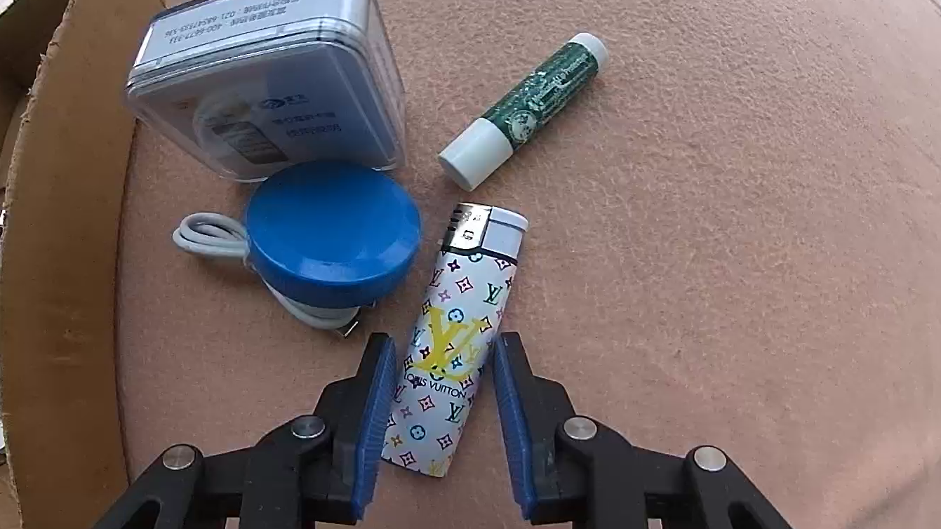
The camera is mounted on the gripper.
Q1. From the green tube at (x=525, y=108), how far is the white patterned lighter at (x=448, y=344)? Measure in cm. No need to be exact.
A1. 7 cm.

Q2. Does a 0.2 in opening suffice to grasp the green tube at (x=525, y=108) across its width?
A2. No.

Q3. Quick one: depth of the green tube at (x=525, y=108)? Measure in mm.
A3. 129 mm.

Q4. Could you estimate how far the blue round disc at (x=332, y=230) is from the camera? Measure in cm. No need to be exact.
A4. 11 cm.

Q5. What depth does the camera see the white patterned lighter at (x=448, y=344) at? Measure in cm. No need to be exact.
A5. 12 cm.

